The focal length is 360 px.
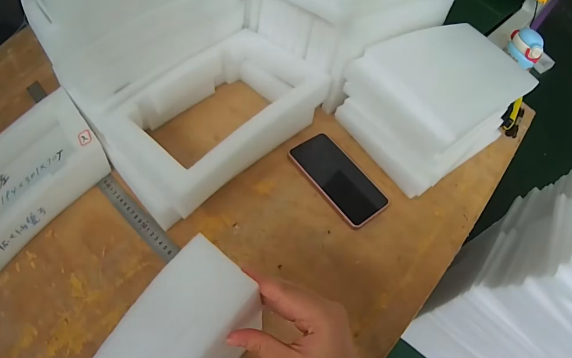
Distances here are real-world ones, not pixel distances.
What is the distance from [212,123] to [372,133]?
26.5 cm

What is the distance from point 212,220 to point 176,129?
0.600ft

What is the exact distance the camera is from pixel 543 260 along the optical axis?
488 mm

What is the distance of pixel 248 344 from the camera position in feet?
0.86

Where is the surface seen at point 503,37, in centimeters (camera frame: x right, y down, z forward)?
(50.8, -37.0, 70.9)

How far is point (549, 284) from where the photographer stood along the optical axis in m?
0.46

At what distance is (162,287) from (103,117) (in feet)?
1.15

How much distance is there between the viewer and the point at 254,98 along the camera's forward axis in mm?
660

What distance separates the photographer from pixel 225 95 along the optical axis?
644 mm

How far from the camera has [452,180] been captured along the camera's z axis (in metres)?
0.58

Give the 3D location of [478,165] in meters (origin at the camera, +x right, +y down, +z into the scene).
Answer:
(0.360, -0.034, 0.607)

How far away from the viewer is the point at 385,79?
50.0cm

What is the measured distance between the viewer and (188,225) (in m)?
0.50

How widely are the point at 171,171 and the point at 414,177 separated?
34.8 centimetres

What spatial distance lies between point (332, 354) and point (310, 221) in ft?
0.87

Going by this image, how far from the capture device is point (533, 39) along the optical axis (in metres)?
0.59

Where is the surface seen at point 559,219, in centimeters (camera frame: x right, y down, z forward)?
(49.8, 5.6, 51.5)
